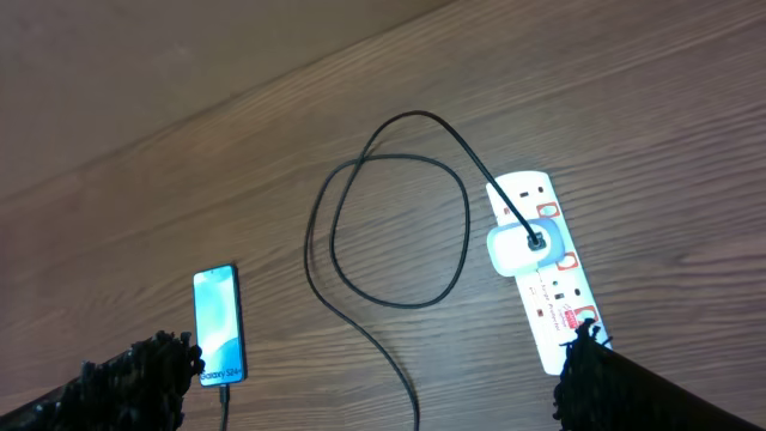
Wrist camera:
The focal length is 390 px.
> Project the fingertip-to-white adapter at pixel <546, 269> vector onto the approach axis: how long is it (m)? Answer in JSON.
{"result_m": 0.260}
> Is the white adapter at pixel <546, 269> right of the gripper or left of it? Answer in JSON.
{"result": "right"}
